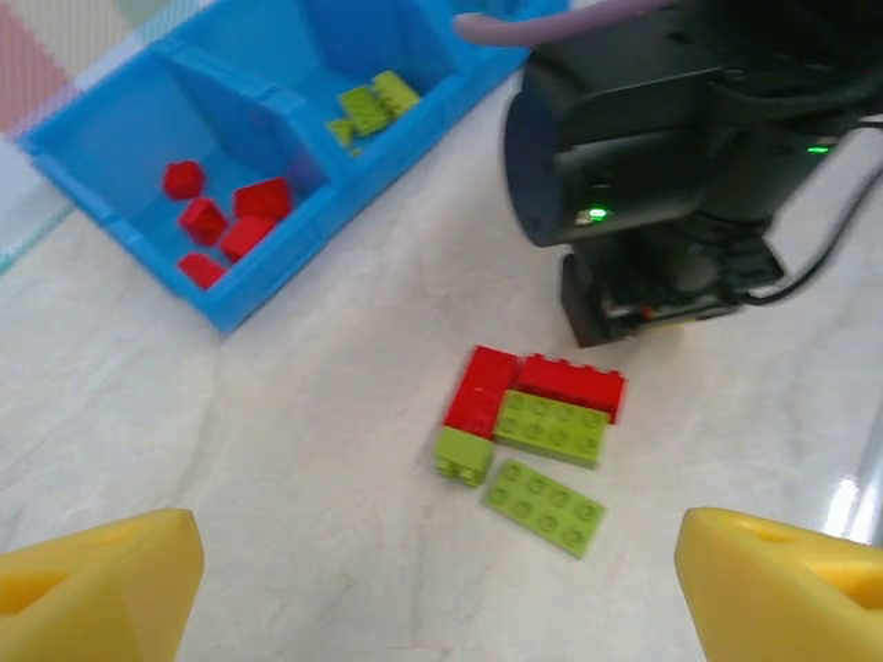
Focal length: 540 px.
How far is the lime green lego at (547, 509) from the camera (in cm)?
30.1
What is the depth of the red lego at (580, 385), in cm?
31.8
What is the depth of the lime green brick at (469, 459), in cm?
31.3
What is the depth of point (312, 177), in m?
0.439
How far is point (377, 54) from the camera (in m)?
0.525
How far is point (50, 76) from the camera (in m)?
0.537
